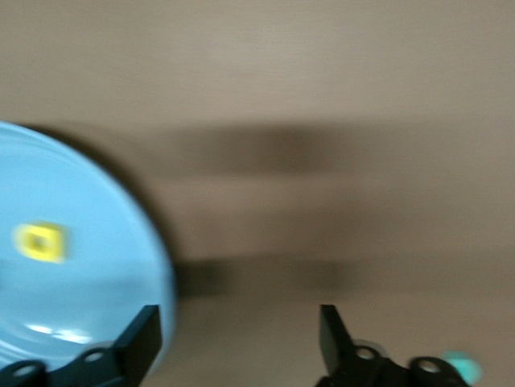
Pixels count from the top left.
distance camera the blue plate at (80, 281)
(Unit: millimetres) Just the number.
211

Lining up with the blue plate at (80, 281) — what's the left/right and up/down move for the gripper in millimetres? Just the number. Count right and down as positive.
-113, +0

